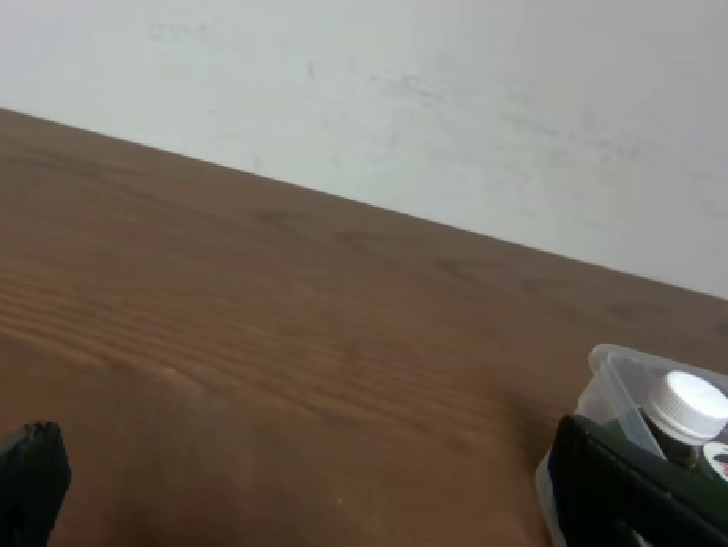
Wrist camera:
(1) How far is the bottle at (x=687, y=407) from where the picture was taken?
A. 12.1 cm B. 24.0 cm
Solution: B.
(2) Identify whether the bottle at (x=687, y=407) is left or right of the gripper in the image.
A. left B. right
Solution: B.
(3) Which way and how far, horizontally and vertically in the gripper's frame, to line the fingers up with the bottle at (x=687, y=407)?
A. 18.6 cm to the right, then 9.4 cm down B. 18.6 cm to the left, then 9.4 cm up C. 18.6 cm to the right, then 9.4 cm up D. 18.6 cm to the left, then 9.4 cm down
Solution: A.
